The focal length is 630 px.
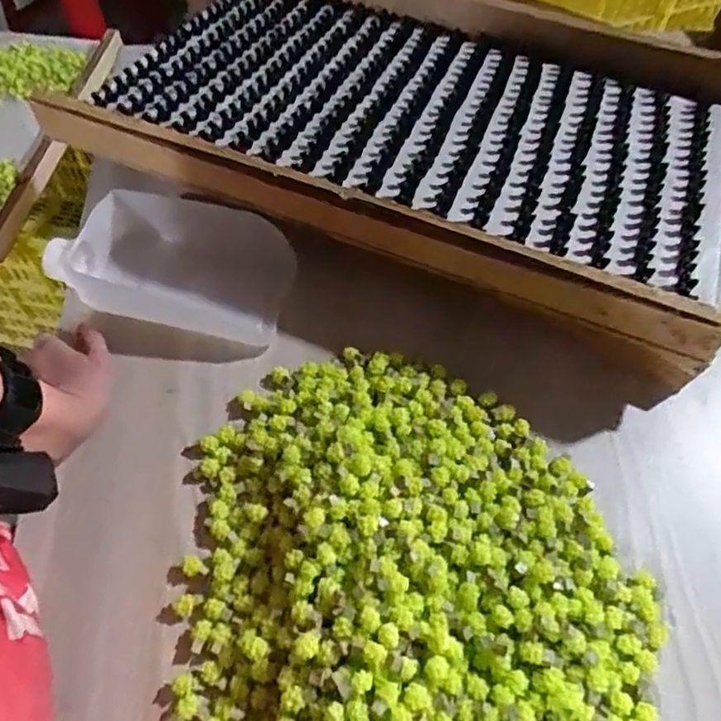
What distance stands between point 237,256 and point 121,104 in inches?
7.77

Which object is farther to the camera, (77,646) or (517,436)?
(517,436)

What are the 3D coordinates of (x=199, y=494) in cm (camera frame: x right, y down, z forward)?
(-11.8, 9.7, 46.2)

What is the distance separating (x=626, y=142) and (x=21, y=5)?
142.5 centimetres

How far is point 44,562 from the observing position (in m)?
0.448

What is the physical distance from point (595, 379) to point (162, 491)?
35.7cm

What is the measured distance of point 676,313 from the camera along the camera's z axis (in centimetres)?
45.4

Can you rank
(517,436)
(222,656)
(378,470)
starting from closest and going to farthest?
(222,656), (378,470), (517,436)

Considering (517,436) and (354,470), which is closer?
(354,470)

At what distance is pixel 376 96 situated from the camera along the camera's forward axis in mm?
637

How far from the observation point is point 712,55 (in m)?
0.665

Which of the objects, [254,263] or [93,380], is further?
[254,263]

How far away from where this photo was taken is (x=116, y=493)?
474mm

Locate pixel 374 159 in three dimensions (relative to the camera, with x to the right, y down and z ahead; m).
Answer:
(0.012, -0.185, 0.577)

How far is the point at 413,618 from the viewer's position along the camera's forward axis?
40.0 centimetres

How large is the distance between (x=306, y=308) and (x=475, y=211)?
178 mm

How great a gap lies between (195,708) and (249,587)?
2.92 inches

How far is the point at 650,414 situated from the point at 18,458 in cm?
45.8

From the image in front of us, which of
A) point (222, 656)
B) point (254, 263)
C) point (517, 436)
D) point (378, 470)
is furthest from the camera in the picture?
point (254, 263)

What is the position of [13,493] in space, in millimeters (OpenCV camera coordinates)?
(-201, 77, 362)

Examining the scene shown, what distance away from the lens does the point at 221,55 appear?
637 millimetres

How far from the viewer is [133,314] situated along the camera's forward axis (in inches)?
20.83

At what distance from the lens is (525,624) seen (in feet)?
1.352
